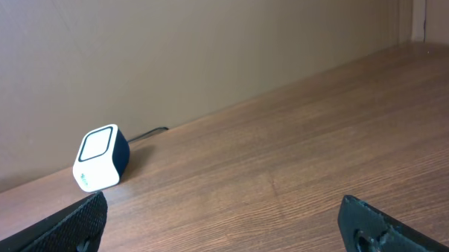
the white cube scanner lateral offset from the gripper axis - left 24cm
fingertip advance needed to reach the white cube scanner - 32cm
